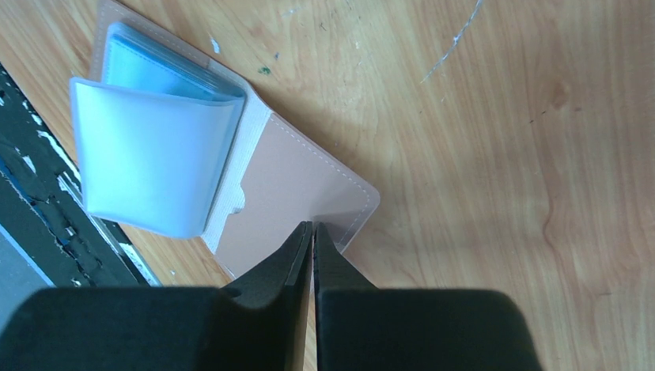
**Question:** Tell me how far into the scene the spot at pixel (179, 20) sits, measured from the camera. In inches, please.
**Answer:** 6.0 in or so.

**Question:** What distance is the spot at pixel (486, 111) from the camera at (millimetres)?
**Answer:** I'd estimate 133 mm.

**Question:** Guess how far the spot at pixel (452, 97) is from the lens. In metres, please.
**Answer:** It's about 0.134 m away.

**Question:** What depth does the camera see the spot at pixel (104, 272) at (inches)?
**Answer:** I'd estimate 10.5 in.

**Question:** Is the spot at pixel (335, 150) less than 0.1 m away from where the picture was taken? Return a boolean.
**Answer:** False

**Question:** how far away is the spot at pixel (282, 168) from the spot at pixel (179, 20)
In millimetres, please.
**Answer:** Estimated: 81 mm.

